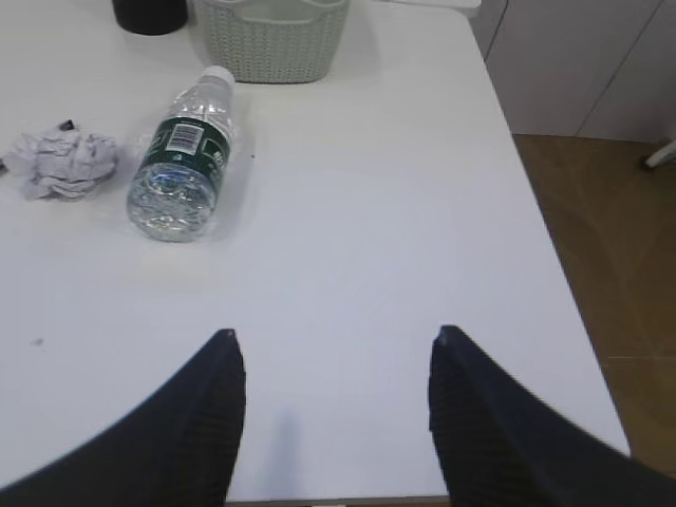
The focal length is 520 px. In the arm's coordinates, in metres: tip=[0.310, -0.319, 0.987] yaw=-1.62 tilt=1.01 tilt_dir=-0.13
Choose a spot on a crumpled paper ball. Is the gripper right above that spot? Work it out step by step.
Crumpled paper ball: pixel (61, 161)
Going straight down, the gripper lands at: (284, 484)
Gap right in the image ≈ -0.174 m
Gap up in the image ≈ 0.217 m
Image right, in the arm's axes = (cos(yaw), sin(yaw)) = (cos(-1.62), sin(-1.62)) = (-0.049, -0.999)
Image up, in the arm's axes = (-sin(yaw), cos(yaw)) = (0.999, -0.049)
Move = gap right · image right + gap up · image up = -0.174 · (-0.049, -0.999) + 0.217 · (0.999, -0.049) = (0.225, 0.163) m
Target = tip + move = (0.310, -0.319) + (0.225, 0.163) = (0.535, -0.156) m
Length of the move = √(0.225² + 0.163²) = 0.278 m
Lined up (within 0.02 m)? 0.278 ≥ 0.02, so no
